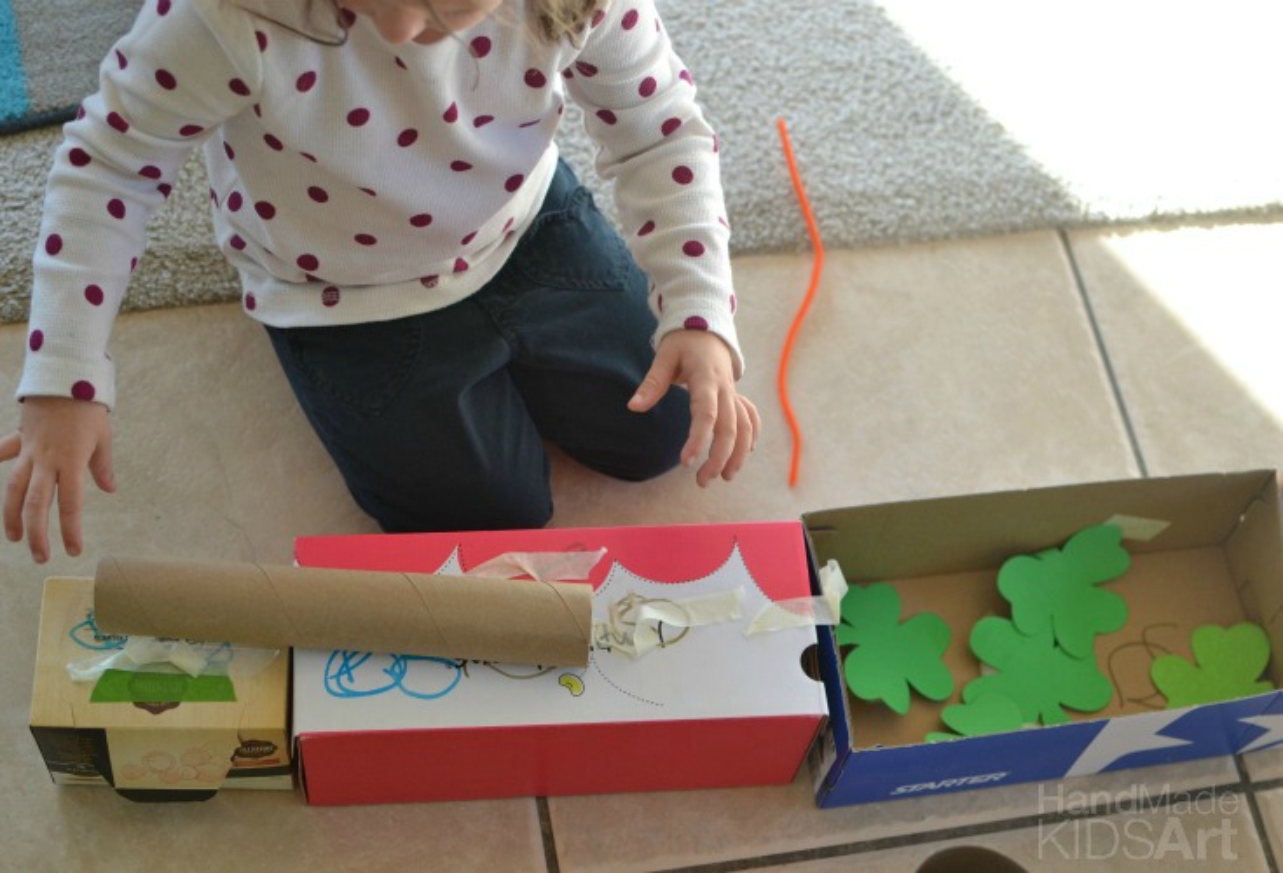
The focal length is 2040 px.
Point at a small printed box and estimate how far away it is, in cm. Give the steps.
Position in the image: (571, 711)
Edge pixels: (294, 716), (812, 643)
Span in the image = sqrt((812 - 294)^2 + (716 - 643)^2) = 523 px
Real span: about 28.7 cm
Depth = focal length * real span / span in the image = 2040 * 28.7 / 523 = 111.9 cm
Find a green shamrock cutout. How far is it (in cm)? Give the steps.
Position in the image: (1034, 673)
Edge pixels: (971, 646), (1107, 702)
Span in the image = sqrt((1107 - 971)^2 + (702 - 646)^2) = 147 px
Real span: about 8.9 cm
Depth = focal length * real span / span in the image = 2040 * 8.9 / 147 = 123.5 cm
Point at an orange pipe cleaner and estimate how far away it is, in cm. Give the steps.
Position in the image: (803, 304)
Edge pixels: (782, 119), (789, 486)
Span in the image = sqrt((789 - 782)^2 + (486 - 119)^2) = 367 px
Real span: about 24.3 cm
Depth = focal length * real span / span in the image = 2040 * 24.3 / 367 = 135.1 cm
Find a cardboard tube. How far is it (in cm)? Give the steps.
Position in the image: (346, 610)
Edge pixels: (95, 592), (590, 627)
Span in the image = sqrt((590 - 95)^2 + (627 - 592)^2) = 496 px
Real span: about 26.6 cm
Depth = focal length * real span / span in the image = 2040 * 26.6 / 496 = 109.4 cm
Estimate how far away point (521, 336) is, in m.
1.230
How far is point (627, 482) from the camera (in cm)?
130.6
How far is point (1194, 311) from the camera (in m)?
1.406
